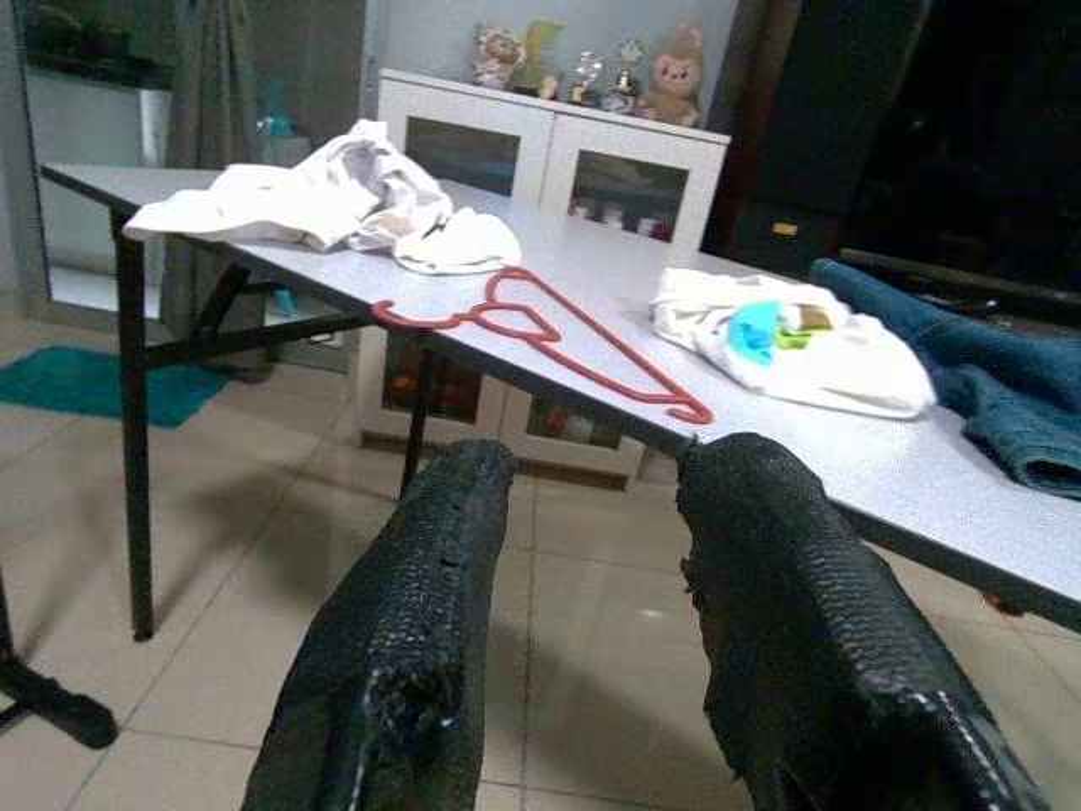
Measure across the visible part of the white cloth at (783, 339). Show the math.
Physical span ~ 22.6 cm
Endpoints: (653, 313), (921, 367)
Apparent span = sqrt((921 - 653)**2 + (367 - 313)**2) = 273 px
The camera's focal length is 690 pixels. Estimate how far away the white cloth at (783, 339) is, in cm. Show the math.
Depth = focal length * physical span / apparent span = 690 * 22.6 / 273 = 57.1 cm
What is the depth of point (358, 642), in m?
0.060
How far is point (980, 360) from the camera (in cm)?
58.9
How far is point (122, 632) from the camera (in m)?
1.143
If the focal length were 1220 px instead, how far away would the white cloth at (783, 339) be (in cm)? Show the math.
Depth = focal length * physical span / apparent span = 1220 * 22.6 / 273 = 101.0 cm
